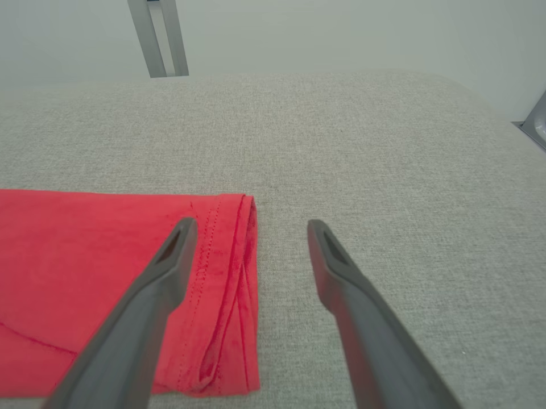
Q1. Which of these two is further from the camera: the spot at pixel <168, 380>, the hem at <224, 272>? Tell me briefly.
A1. It would be the hem at <224, 272>.

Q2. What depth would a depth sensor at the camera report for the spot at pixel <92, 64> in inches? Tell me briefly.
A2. 23.6 inches, roughly.

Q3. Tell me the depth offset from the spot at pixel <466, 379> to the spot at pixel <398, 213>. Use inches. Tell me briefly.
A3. The spot at pixel <398, 213> sits 2.4 inches further back.

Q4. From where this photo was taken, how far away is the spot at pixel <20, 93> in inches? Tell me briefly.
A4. Roughly 13.0 inches from the viewpoint.

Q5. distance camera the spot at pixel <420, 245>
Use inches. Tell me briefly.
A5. Roughly 7.3 inches.

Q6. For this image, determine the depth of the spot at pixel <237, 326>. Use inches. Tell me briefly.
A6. About 5.4 inches.

